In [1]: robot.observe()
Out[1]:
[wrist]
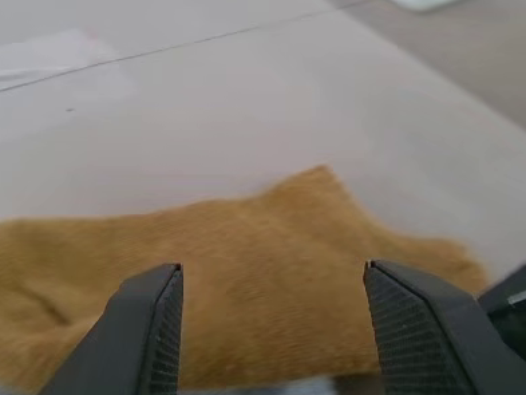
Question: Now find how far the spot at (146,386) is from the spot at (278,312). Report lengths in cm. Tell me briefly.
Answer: Around 10.3 centimetres.

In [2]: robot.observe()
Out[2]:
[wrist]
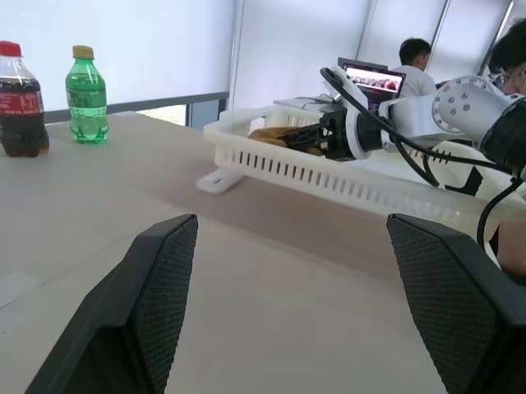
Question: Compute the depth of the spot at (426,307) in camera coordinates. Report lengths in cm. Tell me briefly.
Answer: 8.1 centimetres or so.

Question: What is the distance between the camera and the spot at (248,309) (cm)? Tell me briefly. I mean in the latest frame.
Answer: The camera is 26.5 centimetres from the spot at (248,309).

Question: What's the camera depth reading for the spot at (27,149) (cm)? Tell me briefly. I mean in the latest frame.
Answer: That's 47.3 centimetres.

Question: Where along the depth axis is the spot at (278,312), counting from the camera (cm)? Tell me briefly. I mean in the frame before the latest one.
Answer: About 16.4 centimetres.

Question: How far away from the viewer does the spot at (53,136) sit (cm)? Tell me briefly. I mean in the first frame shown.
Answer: It's roughly 20.8 centimetres from the lens.

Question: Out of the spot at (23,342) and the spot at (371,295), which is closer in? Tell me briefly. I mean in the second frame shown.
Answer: The spot at (23,342), I think.

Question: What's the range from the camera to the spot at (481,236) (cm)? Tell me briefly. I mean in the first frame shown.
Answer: 23.2 centimetres from the camera.

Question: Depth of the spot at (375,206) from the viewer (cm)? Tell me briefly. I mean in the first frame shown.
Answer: It's about 22.6 centimetres away.

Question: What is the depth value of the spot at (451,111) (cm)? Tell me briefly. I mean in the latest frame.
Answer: The camera is 31.4 centimetres from the spot at (451,111).

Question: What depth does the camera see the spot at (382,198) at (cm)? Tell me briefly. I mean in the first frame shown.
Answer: Depth: 23.2 centimetres.

